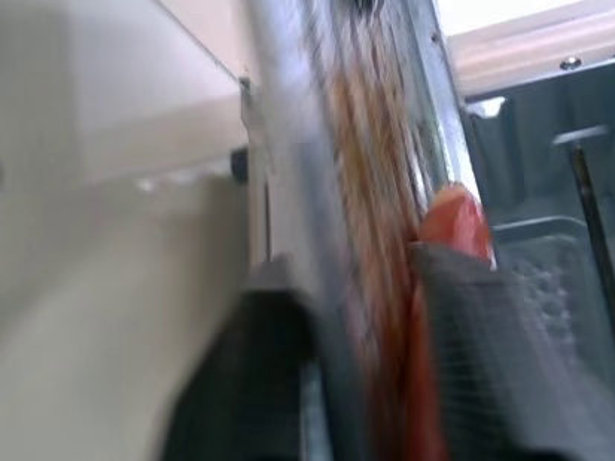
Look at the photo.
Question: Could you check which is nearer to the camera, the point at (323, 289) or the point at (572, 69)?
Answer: point at (323, 289)

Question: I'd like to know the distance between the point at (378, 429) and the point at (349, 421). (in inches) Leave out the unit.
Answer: 0.2

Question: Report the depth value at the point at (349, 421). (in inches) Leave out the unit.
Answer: 2.9

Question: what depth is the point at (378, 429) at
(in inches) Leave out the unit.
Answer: 3.0

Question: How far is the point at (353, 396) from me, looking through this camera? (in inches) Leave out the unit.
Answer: 3.0

